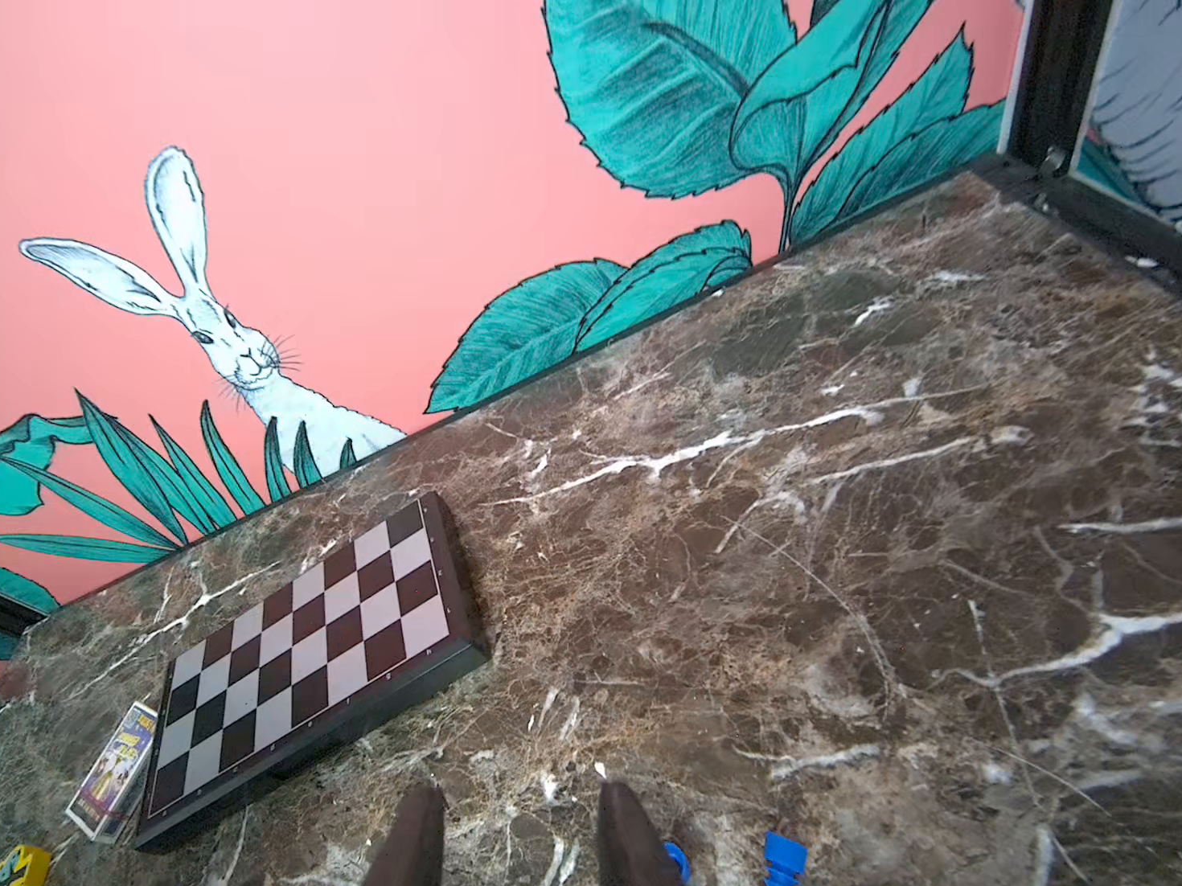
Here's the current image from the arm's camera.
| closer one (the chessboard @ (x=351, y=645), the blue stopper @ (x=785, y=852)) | the blue stopper |
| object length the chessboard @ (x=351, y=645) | 28.1 centimeters |
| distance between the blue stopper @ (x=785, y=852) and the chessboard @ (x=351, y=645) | 28.0 centimeters |
